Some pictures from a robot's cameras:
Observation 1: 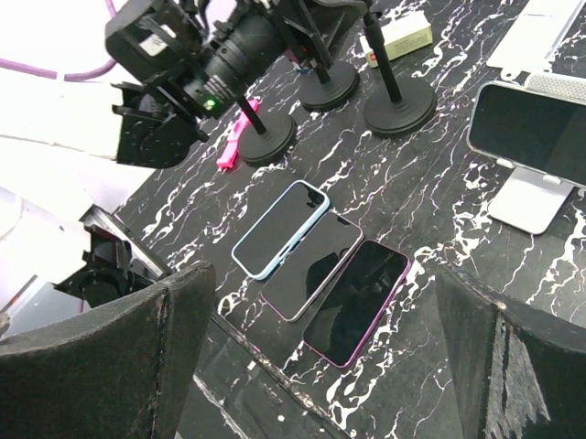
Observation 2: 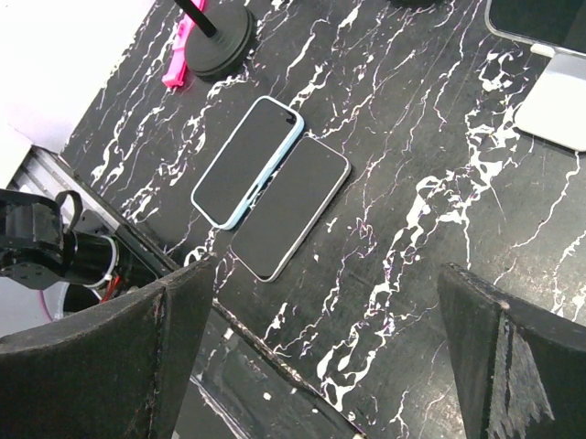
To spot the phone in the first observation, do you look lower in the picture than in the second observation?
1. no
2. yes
2
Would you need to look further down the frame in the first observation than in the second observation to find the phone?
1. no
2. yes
2
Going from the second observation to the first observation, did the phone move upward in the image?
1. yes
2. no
2
